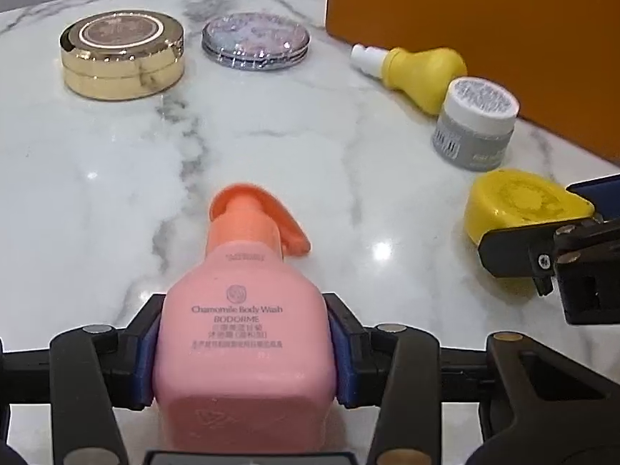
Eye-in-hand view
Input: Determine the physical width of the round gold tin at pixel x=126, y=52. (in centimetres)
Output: 6.8 cm
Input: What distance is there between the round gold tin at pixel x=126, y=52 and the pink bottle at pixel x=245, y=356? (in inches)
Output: 8.2 in
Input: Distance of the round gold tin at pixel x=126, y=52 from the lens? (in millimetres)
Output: 275 mm
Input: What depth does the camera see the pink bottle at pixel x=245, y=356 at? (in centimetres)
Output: 10.7 cm
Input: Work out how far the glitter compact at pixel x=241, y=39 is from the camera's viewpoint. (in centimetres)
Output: 32.6 cm
